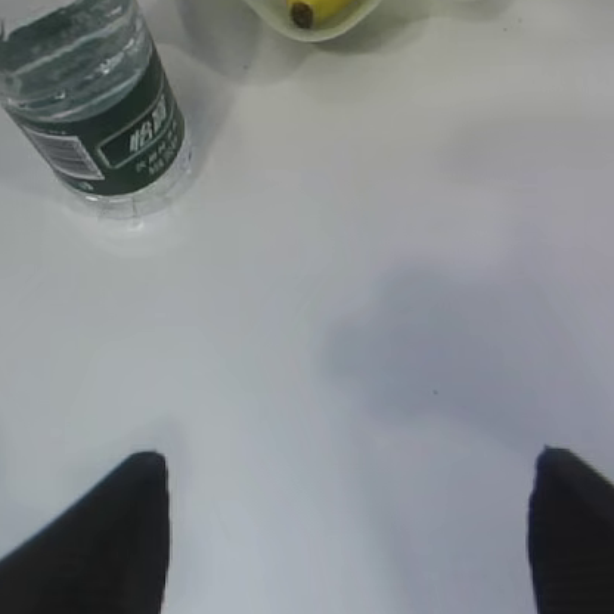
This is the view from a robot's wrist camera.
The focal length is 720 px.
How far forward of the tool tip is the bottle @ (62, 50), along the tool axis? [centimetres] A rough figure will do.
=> 14cm
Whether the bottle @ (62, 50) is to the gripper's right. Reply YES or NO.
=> NO
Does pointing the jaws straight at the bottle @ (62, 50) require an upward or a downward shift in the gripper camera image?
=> up
